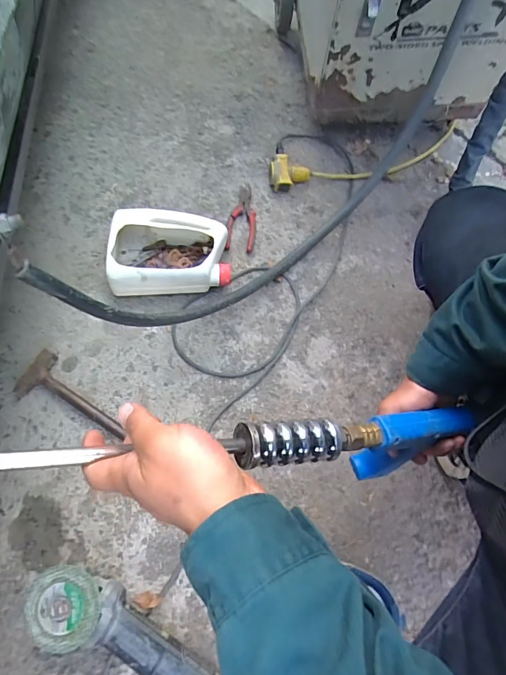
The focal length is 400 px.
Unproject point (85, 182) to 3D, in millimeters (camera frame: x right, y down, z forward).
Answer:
(-382, -353, 883)

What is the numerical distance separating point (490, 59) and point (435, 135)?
0.224 m

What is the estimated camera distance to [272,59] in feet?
3.430

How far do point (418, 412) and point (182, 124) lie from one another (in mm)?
855

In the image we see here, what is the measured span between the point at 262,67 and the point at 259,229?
495mm

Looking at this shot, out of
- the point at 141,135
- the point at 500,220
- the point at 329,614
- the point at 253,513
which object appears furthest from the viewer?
the point at 141,135

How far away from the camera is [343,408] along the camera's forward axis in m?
0.748

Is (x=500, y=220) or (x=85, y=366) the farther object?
(x=85, y=366)

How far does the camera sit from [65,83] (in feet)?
3.151

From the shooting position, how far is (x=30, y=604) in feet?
1.748

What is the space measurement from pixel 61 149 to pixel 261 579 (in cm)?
101.3

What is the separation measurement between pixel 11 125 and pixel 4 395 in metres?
0.458

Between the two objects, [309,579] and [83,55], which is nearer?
[309,579]

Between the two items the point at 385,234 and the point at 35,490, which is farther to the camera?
the point at 385,234

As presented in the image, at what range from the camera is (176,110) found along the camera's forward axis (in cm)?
97.5

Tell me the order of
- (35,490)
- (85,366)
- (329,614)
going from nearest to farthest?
(329,614)
(35,490)
(85,366)

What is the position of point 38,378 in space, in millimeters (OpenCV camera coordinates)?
(-384, 72, 708)

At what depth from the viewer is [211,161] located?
0.921 meters

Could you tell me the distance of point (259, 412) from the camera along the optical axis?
734 mm

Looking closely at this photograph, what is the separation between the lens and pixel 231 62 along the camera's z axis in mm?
1053

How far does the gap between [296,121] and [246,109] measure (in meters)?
0.128

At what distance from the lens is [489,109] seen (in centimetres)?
70.2

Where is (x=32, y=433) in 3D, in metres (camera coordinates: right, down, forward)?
(-0.382, 0.164, 0.686)
